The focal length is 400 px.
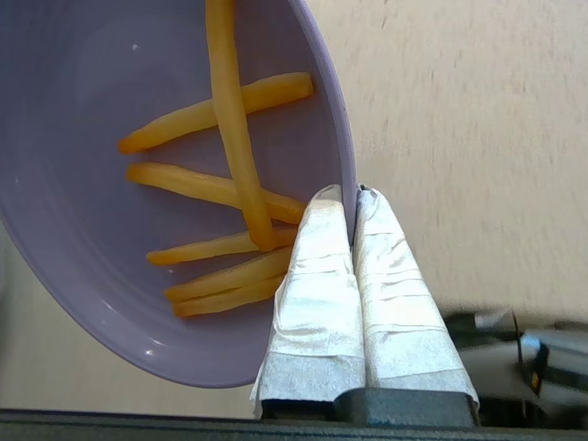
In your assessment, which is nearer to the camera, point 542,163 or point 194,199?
point 194,199

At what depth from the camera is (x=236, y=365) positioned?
0.170 meters

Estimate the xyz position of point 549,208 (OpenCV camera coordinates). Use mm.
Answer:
(176, -8, 263)

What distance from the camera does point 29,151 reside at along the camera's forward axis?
0.196m

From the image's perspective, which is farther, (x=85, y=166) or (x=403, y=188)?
(x=403, y=188)

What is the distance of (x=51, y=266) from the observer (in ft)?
0.645

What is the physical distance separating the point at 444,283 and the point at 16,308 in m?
0.346

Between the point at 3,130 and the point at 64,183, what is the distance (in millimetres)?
34

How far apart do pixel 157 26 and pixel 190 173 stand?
62mm

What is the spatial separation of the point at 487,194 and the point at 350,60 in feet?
0.455

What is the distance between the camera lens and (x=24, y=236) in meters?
0.195

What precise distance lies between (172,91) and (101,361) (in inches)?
9.81

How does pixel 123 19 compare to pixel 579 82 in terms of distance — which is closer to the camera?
pixel 123 19

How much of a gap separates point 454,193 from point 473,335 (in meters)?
0.100

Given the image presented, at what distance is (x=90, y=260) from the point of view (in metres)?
0.203

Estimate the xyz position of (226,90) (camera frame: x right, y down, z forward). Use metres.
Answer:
(-0.024, -0.047, 0.145)

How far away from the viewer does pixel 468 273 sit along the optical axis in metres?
0.272

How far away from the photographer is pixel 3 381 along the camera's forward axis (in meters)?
0.337

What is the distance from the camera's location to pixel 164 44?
169 mm

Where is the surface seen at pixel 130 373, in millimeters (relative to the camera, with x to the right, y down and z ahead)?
(-132, 124, 322)

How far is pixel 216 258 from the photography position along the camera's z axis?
0.186m
